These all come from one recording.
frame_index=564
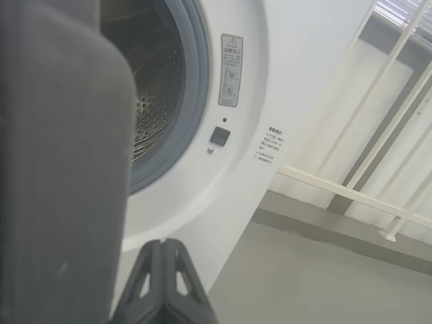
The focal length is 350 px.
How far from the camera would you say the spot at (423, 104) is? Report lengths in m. I'd say 1.44 metres.
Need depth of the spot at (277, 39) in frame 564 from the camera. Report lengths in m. The spot at (277, 39) in frame 564 sits about 0.41 metres away.
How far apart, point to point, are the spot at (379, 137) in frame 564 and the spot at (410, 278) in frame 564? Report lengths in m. Close to 0.59 metres.
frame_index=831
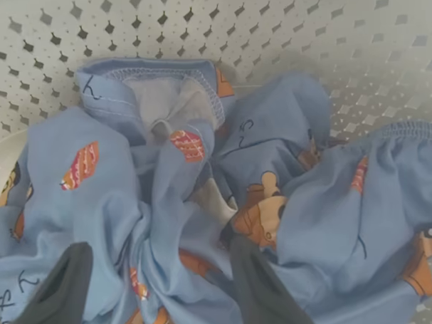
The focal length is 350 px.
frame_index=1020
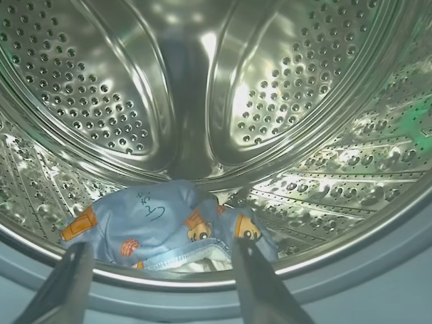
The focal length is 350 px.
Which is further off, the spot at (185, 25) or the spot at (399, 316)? My answer is the spot at (185, 25).
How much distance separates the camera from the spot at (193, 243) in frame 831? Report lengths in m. Close to 0.16 metres.
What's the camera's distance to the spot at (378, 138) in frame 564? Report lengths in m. Its depth is about 1.51 metres.
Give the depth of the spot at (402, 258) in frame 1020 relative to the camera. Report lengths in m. 0.19 metres from the camera.
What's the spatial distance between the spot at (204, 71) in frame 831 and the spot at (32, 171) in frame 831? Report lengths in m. It comes to 0.10 metres.
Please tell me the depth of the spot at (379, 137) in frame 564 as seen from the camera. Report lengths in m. I'd estimate 1.50 metres.
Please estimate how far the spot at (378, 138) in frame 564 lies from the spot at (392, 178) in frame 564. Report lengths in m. Roughly 0.18 metres.
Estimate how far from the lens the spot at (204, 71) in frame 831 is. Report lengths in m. 0.19 metres from the camera.
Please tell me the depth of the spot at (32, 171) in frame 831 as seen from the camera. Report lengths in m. Around 0.16 metres.
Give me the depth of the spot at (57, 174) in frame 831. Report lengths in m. Close to 0.16 metres.
